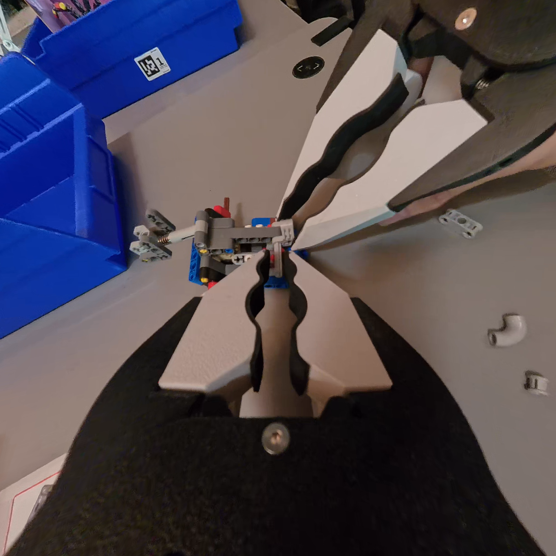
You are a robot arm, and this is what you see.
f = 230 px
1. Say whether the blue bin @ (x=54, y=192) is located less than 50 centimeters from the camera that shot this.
yes
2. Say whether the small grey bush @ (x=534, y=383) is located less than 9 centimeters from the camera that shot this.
no
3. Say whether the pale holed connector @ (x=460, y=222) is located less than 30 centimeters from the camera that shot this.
yes
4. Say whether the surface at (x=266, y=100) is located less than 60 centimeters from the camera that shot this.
yes
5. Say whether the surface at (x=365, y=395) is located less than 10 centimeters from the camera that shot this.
yes
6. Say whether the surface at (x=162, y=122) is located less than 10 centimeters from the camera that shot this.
no
